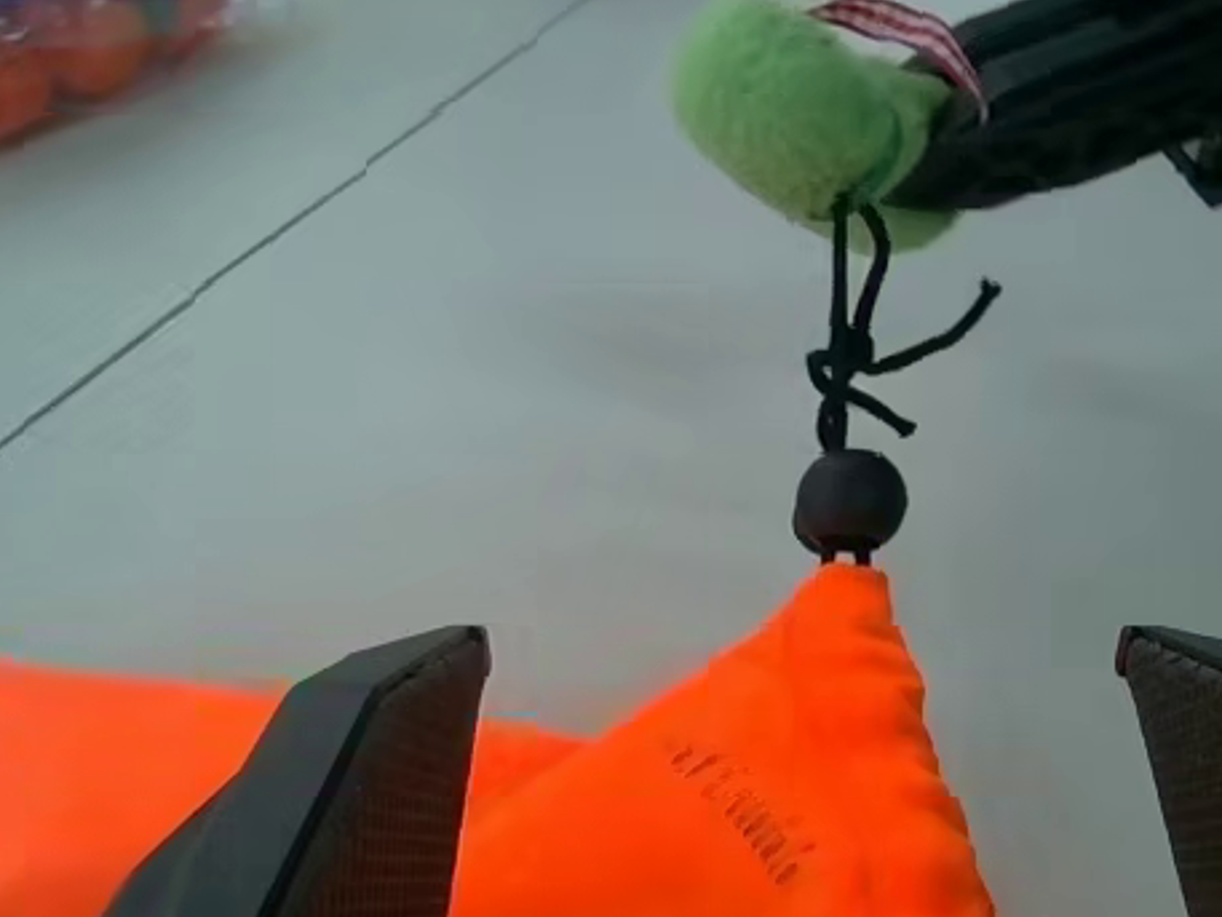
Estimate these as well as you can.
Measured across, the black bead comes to 1.6 cm.
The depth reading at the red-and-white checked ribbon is 17.8 cm.
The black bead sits 15.6 cm from the camera.
